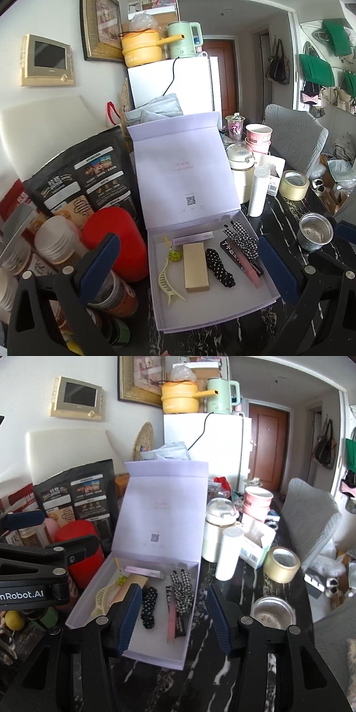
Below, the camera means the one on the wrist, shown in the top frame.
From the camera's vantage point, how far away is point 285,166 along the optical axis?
1.894 feet

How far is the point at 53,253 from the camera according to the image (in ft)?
0.472

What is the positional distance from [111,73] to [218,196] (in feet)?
2.772

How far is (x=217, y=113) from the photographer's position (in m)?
0.385

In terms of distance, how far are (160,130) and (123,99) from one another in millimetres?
257

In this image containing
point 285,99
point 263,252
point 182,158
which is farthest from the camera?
point 285,99

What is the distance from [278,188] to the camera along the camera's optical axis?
0.439m

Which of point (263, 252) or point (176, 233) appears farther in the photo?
point (176, 233)

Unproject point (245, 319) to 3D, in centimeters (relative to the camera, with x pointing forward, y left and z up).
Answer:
(20.7, -12.0, -26.0)

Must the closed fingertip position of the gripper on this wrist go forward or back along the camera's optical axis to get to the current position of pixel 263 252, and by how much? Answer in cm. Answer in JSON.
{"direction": "back", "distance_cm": 3.8}

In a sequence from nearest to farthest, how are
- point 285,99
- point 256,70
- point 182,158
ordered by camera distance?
point 182,158 < point 285,99 < point 256,70

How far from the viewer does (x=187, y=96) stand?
0.872m

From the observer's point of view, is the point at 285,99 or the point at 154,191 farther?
the point at 285,99

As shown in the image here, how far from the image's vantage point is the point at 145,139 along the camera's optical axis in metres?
0.419

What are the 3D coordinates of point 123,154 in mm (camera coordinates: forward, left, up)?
(331, 112, 49)

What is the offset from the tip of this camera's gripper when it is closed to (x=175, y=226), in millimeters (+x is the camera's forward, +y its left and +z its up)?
(236, 13, -67)

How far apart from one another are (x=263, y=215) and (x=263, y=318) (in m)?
0.276

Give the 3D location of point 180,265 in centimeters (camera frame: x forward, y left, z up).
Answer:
(33.1, -0.4, -19.0)

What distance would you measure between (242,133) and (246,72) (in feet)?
9.394

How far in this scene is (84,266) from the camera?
68mm

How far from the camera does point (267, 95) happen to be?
2352 mm

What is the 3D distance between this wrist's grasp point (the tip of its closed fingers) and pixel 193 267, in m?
0.205

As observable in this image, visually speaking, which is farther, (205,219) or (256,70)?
(256,70)

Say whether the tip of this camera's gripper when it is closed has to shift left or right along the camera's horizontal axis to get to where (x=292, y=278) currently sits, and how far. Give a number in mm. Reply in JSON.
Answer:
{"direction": "right", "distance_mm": 47}

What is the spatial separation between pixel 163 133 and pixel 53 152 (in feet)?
0.953

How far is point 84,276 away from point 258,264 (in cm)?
33.1

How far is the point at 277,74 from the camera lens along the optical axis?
1516mm
